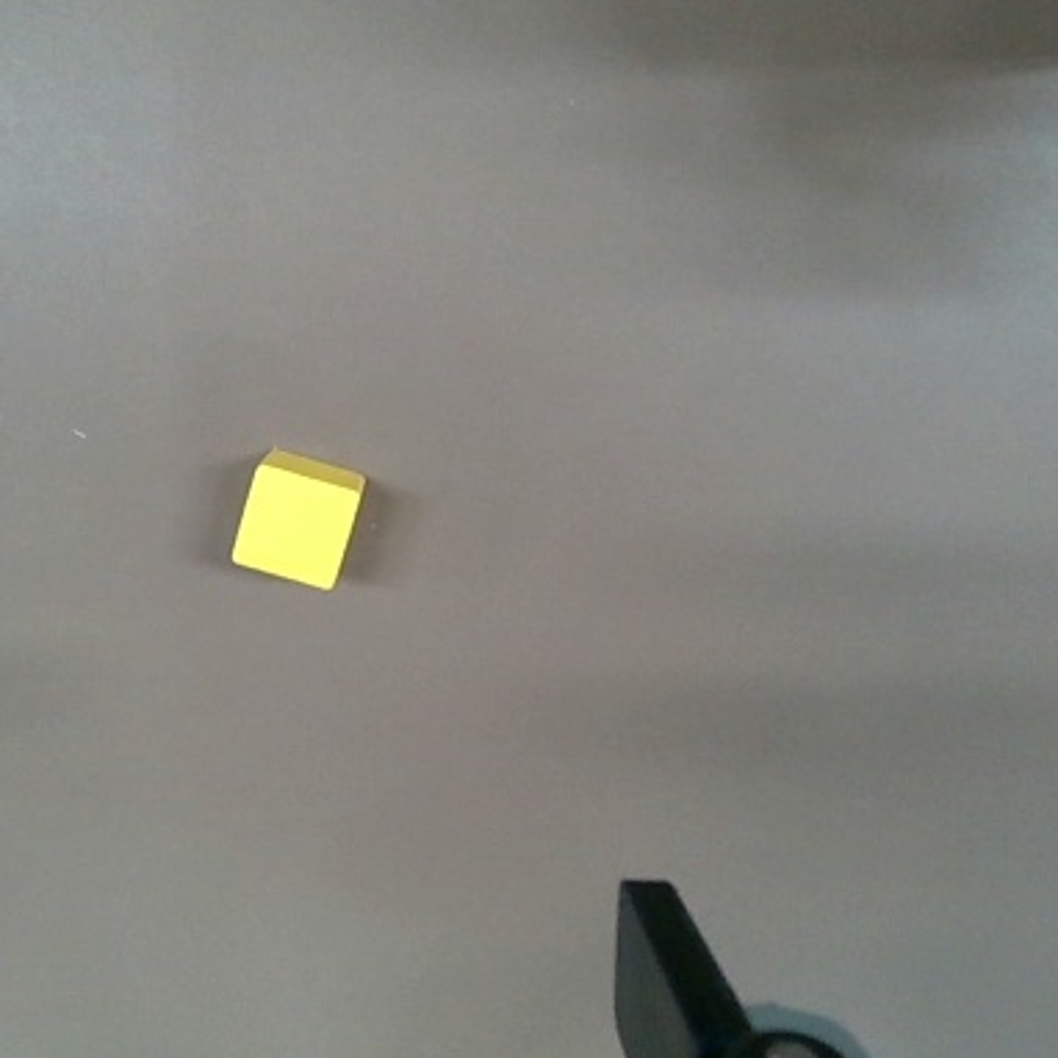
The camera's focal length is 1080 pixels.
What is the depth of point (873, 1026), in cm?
59.5
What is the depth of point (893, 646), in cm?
54.8
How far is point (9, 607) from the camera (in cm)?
56.1
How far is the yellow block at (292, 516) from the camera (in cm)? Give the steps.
Actual size ≈ 4.9 cm
Edge pixels: (248, 504), (349, 533)
Size in pixels = √((349 - 248)² + (533 - 504)²) = 105 px
Depth = focal length · actual size / size in pixels = 1080 · 4.9 / 105 = 50.4 cm
